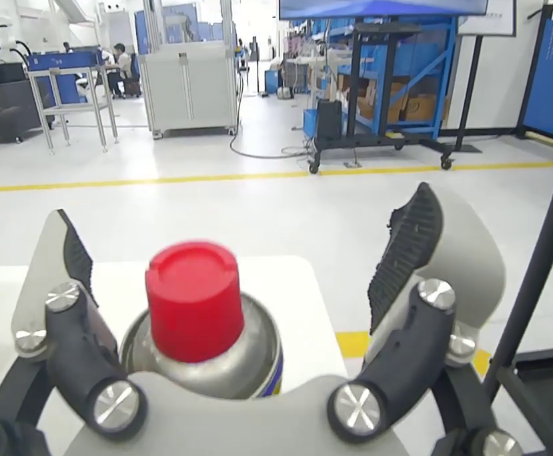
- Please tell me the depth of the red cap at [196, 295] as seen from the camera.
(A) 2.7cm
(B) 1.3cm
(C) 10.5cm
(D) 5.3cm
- (C)
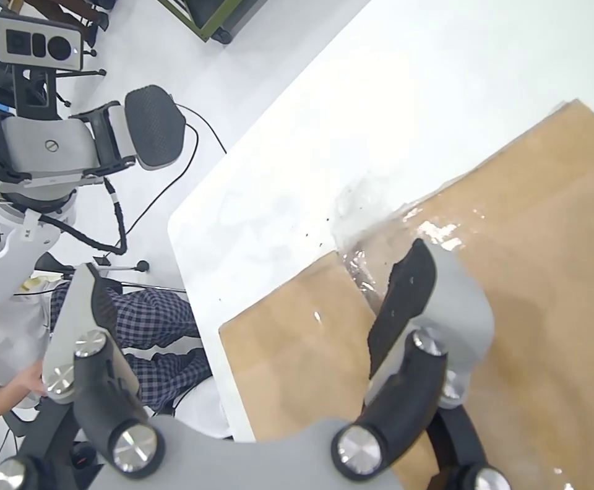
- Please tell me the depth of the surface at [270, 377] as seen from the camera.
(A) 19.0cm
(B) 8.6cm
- (A)
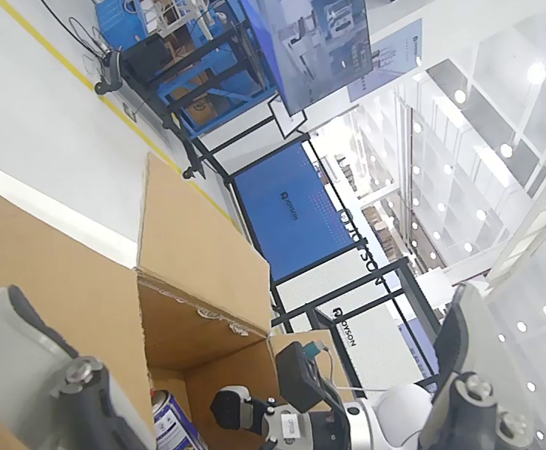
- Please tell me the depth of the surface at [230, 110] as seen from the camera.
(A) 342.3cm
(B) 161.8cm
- (A)
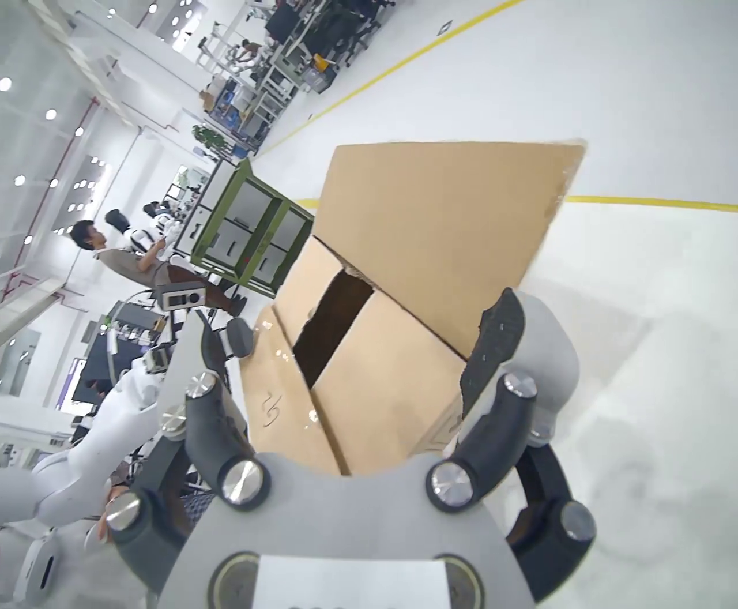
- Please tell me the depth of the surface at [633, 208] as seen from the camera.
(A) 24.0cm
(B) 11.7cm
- (A)
